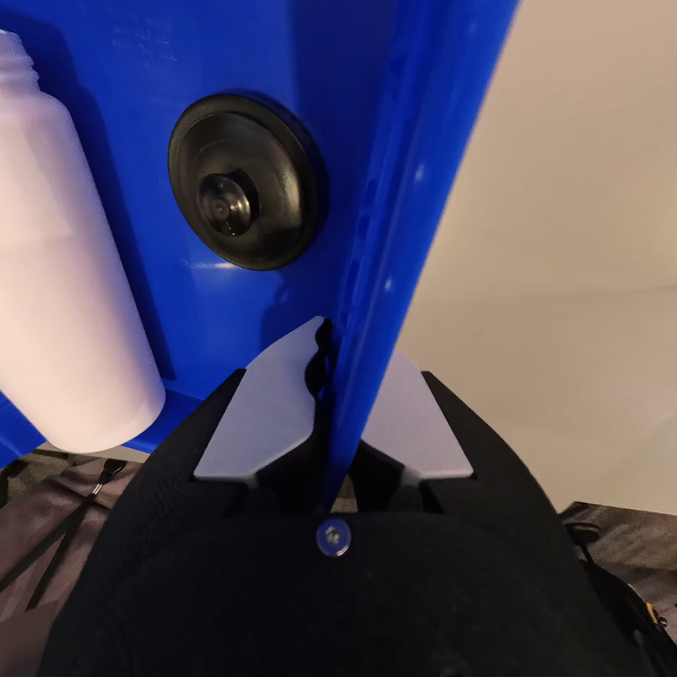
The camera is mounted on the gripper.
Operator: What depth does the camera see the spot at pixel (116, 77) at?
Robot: around 112 mm
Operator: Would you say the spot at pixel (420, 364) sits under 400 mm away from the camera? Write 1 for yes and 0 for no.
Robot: 1
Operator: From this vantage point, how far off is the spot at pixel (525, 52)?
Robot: around 143 mm
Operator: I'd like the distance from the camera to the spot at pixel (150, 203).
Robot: around 141 mm
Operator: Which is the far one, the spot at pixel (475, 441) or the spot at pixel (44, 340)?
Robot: the spot at pixel (44, 340)
